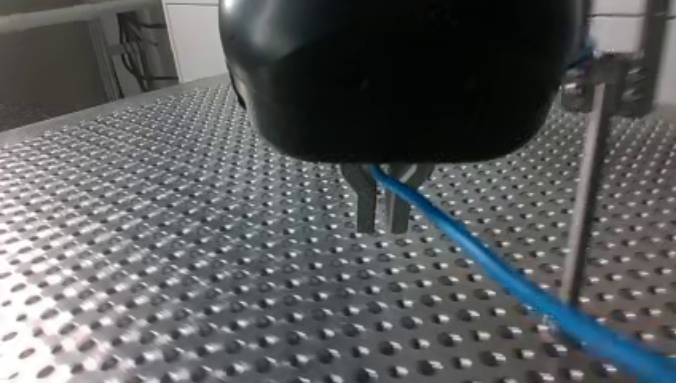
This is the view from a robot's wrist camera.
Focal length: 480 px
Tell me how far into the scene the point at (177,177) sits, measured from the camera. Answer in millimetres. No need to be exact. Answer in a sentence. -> Relative to the camera, the point at (177,177) sits at a depth of 406 mm.
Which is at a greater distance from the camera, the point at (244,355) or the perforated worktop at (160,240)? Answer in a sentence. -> Of the point at (244,355) and the perforated worktop at (160,240), the one sitting further away is the perforated worktop at (160,240).
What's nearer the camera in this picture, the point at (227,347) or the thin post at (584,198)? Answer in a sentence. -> The point at (227,347) and the thin post at (584,198) differ in depth, and the closer of them is the thin post at (584,198).
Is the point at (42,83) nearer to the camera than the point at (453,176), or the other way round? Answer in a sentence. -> Comparing the point at (453,176) with the point at (42,83), the nearer to the camera is the point at (453,176).
